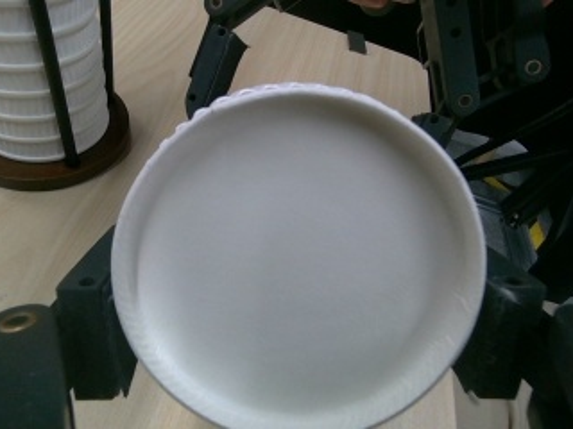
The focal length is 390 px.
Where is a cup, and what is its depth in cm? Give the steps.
Position in the image: (298, 254)
Endpoints: (111, 255), (486, 255)
Apparent size = 486 − 111 = 375 px
Actual size ≈ 6.6 cm
Depth = focal length × actual size ÷ apparent size = 390 × 6.6 ÷ 375 = 6.9 cm
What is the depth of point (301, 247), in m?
0.071
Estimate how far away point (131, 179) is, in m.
0.249
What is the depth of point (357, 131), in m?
0.065
